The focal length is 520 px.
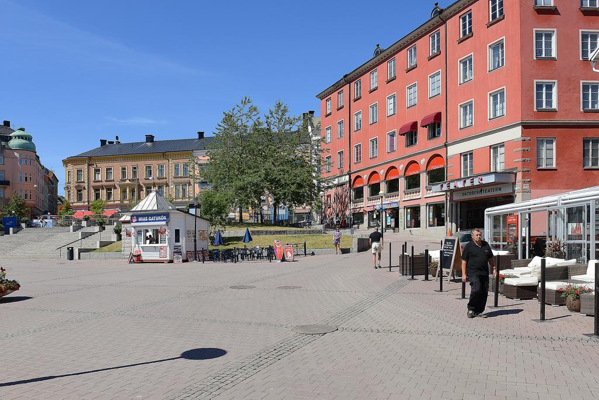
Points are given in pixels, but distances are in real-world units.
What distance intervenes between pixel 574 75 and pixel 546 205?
21383 mm

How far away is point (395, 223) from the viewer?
49.1 metres

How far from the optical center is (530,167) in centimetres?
3462

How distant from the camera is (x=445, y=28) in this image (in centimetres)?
4241

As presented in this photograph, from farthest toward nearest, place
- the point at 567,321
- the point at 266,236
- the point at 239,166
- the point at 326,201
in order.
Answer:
the point at 326,201 > the point at 239,166 > the point at 266,236 > the point at 567,321

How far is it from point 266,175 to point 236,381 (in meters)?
42.4

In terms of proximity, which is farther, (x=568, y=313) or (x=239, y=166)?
(x=239, y=166)

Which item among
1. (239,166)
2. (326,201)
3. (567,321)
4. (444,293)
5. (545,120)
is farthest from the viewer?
(326,201)

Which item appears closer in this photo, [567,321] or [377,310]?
[567,321]

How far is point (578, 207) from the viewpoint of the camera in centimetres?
1730

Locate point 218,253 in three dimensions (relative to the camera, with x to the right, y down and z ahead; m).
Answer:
(-5.09, 3.38, 32.69)

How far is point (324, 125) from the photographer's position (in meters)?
63.3

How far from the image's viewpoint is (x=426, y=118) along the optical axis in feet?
143

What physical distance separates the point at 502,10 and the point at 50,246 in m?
42.8

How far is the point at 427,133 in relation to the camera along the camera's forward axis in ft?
146

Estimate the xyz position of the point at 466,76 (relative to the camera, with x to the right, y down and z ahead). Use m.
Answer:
(12.95, -9.57, 40.31)

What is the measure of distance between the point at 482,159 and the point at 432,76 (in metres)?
9.66

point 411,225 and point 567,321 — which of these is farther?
point 411,225

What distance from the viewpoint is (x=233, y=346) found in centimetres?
827

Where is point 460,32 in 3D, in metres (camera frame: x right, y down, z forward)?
(12.62, -13.10, 40.72)

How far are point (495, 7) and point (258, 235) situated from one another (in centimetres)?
2459

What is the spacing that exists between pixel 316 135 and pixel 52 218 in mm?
39277

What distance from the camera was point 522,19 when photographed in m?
34.9
